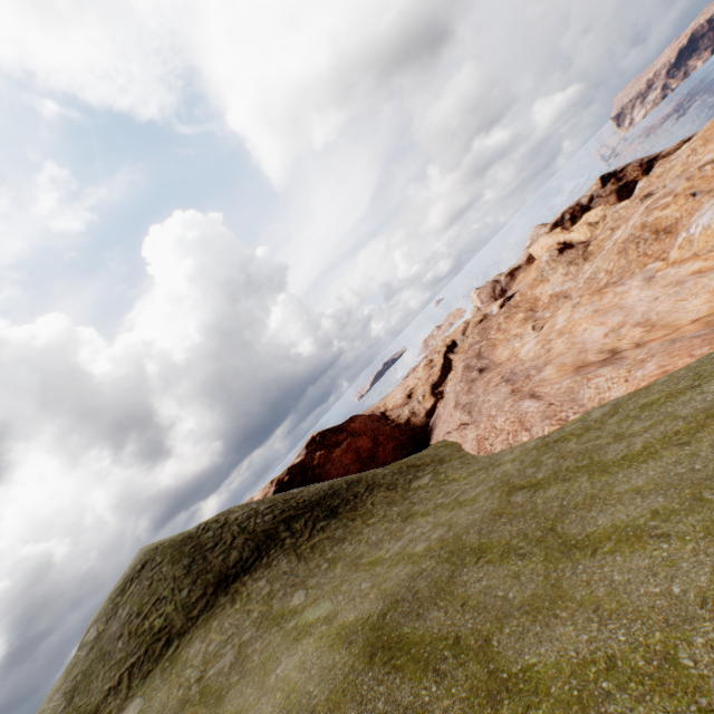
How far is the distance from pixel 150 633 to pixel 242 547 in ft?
16.6

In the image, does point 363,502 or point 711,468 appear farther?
point 363,502

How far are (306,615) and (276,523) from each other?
28.2 ft

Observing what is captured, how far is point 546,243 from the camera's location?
218 feet

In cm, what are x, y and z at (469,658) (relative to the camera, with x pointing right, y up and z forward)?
(193, -519, 614)

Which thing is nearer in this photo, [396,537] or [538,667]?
[538,667]

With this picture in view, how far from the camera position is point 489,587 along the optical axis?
7664mm

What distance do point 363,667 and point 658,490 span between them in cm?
678

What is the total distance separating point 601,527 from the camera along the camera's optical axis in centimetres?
720

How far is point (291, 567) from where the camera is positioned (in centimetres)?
1673

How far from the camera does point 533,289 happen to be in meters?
41.6

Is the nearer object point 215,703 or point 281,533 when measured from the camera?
point 215,703

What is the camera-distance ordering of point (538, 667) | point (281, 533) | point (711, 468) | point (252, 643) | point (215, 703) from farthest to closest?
point (281, 533), point (252, 643), point (215, 703), point (711, 468), point (538, 667)

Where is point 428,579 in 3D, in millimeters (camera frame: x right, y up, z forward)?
(1839, -5689, 9125)

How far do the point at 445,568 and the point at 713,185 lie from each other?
2578 cm

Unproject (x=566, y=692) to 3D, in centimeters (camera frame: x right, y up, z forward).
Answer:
(265, -425, 452)

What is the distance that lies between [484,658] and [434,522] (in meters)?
7.54

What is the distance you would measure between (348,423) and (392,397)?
995 inches

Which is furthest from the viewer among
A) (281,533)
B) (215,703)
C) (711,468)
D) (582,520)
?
(281,533)

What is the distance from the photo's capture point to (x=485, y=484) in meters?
13.9

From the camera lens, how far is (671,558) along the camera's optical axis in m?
5.29

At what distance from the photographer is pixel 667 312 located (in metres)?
16.2

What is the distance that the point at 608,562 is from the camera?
613 cm
